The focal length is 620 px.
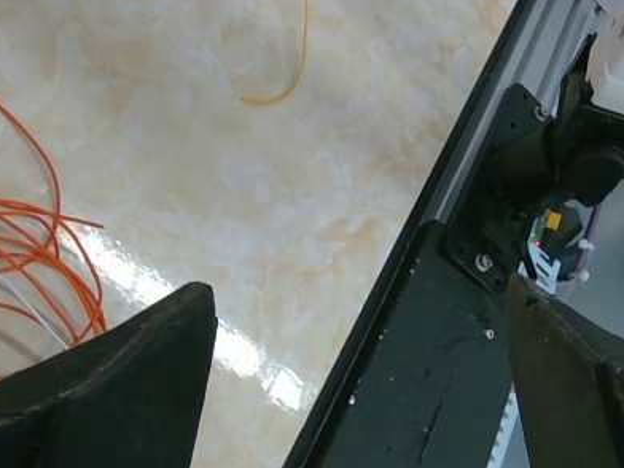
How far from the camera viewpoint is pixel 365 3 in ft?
1.573

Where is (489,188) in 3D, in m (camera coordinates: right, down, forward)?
(0.140, -0.036, 0.480)

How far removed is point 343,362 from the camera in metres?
0.391

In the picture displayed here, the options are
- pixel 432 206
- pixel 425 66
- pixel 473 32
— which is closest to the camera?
pixel 432 206

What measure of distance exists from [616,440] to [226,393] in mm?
284

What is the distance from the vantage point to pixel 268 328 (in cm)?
36.7

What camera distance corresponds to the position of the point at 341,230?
41.3 centimetres

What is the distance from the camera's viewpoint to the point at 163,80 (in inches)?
14.65

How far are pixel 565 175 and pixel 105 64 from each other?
297mm

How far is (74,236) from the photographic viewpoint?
32.3 cm

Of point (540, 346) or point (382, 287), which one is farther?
point (382, 287)

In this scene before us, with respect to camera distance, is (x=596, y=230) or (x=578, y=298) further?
(x=596, y=230)

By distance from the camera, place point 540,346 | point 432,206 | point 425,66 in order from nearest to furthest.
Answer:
point 540,346
point 432,206
point 425,66

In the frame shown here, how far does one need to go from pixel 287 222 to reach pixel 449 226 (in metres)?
0.132

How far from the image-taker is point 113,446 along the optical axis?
0.093 meters

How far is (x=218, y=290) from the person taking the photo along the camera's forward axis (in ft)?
1.173

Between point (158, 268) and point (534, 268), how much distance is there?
0.291 m

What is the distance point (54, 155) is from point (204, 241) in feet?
0.297

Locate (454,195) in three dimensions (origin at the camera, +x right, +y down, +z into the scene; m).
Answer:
(0.109, -0.030, 0.467)

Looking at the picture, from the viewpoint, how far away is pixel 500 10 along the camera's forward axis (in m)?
0.574

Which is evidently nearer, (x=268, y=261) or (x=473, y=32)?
(x=268, y=261)

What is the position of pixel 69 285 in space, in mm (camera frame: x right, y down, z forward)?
(-120, 25, 317)

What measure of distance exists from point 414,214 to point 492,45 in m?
0.208
